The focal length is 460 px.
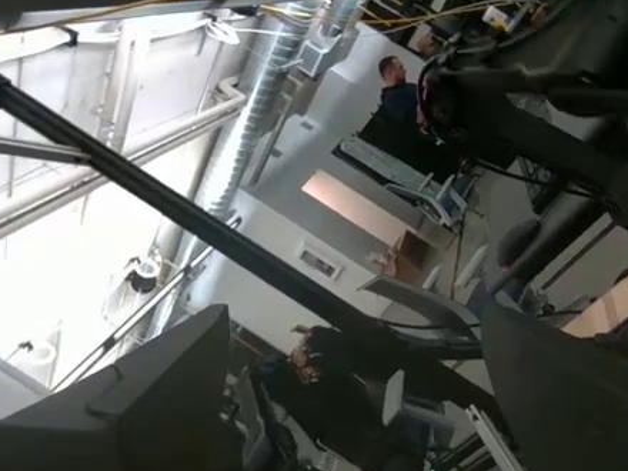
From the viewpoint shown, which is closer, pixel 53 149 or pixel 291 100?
pixel 53 149

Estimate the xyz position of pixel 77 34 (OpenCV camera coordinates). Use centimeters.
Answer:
(-140.2, -119.0, 276.3)

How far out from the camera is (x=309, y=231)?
543.7 centimetres

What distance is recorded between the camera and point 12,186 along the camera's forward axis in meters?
3.053

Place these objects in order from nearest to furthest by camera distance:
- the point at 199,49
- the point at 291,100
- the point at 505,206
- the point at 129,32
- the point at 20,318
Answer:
the point at 505,206 < the point at 129,32 < the point at 20,318 < the point at 199,49 < the point at 291,100

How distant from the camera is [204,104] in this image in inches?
182.42

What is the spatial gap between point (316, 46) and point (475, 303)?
3864 millimetres

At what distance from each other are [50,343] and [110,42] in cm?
255.5

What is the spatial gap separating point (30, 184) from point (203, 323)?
142.38 inches

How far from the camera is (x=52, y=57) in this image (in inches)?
108.24

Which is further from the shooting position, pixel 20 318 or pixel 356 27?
pixel 356 27

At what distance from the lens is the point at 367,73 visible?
5211mm

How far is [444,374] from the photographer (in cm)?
69.6

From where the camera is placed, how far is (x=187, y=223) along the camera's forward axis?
0.701m

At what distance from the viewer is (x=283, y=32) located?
15.427 ft

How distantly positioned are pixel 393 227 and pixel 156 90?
2.882 m

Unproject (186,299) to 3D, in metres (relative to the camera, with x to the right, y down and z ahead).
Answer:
(-1.382, 0.690, 5.004)

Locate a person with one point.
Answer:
(398, 79)
